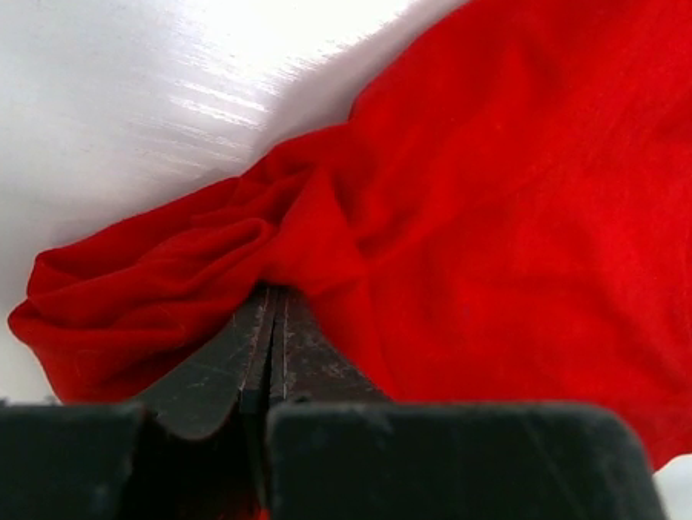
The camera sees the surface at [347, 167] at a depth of 15.4 cm.
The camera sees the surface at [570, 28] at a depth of 16.8 cm.
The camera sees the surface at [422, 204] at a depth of 16.8 cm.
